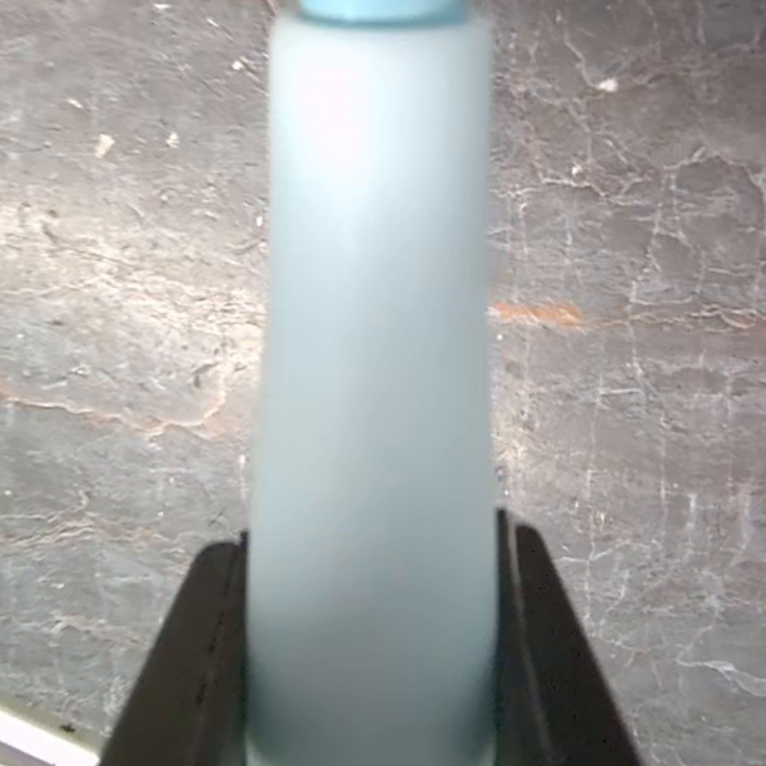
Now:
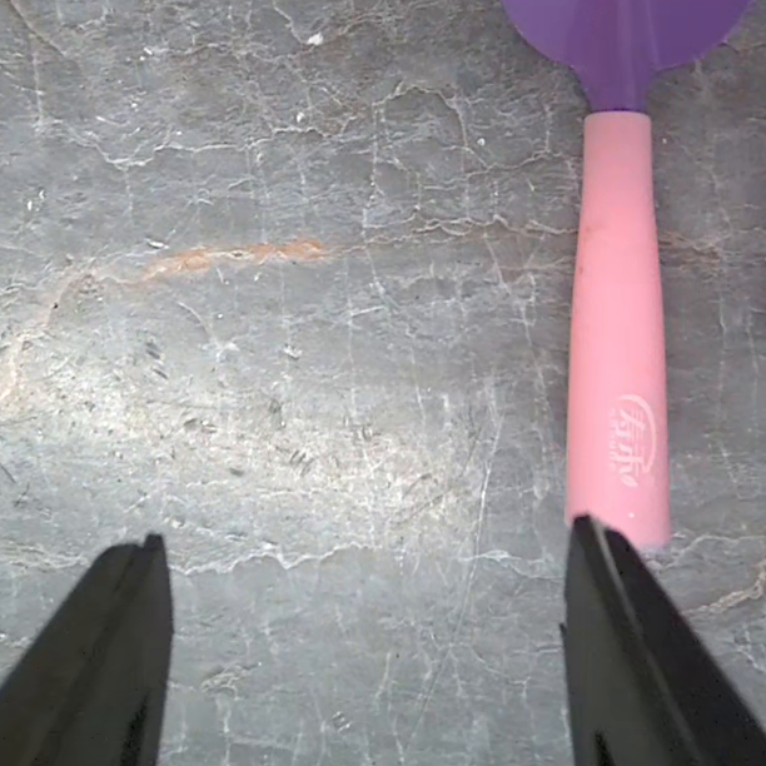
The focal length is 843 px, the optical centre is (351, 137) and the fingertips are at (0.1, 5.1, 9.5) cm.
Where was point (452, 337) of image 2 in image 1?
[712, 435]
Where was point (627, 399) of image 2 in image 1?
out of view
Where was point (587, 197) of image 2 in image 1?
out of view
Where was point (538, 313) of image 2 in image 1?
out of view
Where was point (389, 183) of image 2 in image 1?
[668, 258]
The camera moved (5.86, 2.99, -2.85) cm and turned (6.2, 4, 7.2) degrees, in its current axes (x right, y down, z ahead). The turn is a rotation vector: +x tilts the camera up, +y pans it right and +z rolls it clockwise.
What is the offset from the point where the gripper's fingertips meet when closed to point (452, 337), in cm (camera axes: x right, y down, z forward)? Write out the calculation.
In image 1: (712, 435)
Lens distortion: small
Corrected for the turn = (712, 435) rotated by (-6.2, -4, -7.2) degrees = (698, 486)
Disparity in x = 698 - 452 = 246 px
Pixels from centre = 698 - 351 = 347 px
Depth = (focal length × move right - pixels from centre × move ahead) / disparity = (843 × 5.86 - 347 × (-2.85)) / 246 = (4939.98 - (-988.95)) / 246 = 5928.93 / 246 = 24.1 cm
Right of the camera ≈ 2.9 cm
Down from the camera ≈ 5.3 cm
From the fingertips = (right, down, depth) - fingertips = (2.9, 5.3, 24.1) - (0.1, 5.1, 9.5) = (2.8, 0.2, 14.6) cm
Between the fingers? no
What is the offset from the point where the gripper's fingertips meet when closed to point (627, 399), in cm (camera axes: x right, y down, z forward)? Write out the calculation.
In image 1: out of view, so can't triangulate
Depth by eye ≈ 20.9 cm
Right of the camera ≈ 6.9 cm
Down from the camera ≈ 6.1 cm
From the fingertips = (right, down, depth) - fingertips = (6.9, 6.1, 20.9) - (0.1, 5.1, 9.5) = (6.8, 1.0, 11.4) cm
Between the fingers? no
